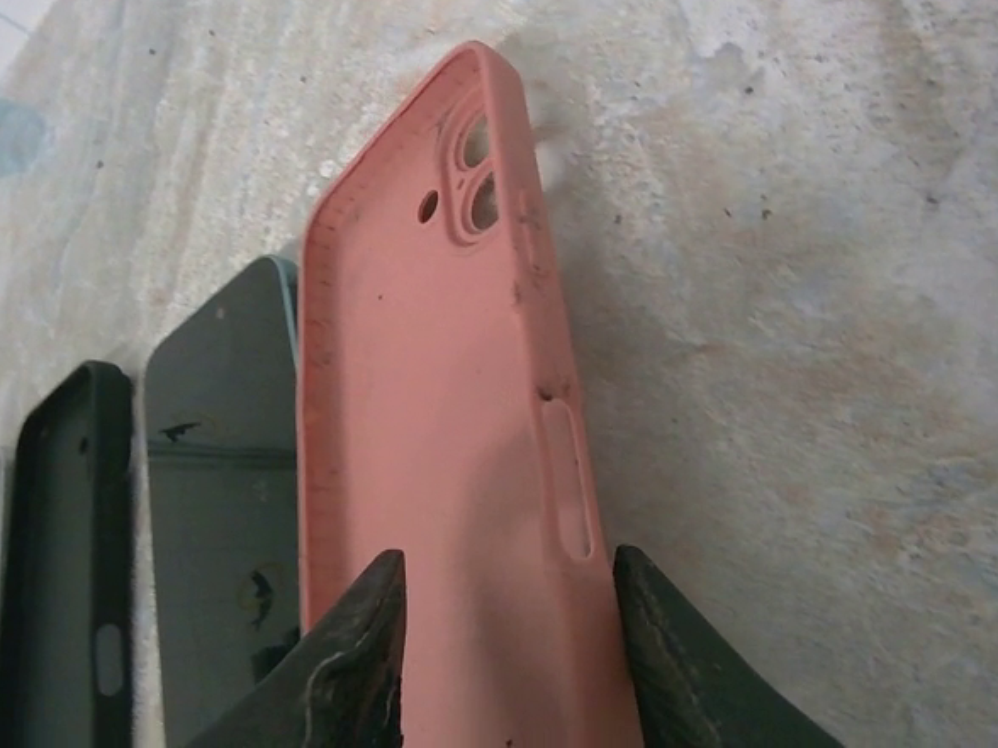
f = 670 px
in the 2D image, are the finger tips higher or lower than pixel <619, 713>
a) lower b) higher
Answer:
b
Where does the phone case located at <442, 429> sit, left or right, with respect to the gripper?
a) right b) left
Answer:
b
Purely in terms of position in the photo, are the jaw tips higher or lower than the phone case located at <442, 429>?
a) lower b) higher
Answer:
a
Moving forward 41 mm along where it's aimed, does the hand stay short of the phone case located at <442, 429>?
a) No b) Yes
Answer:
a
